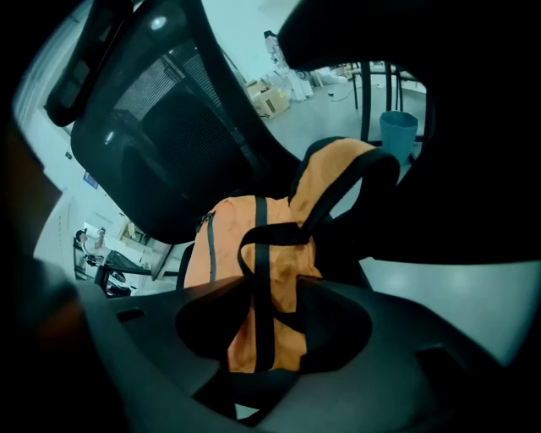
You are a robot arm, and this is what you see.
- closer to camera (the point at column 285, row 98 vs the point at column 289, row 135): the point at column 289, row 135
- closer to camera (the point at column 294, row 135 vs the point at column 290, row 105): the point at column 294, row 135
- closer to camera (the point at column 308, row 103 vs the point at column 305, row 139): the point at column 305, row 139
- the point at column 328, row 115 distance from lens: 4.0 feet
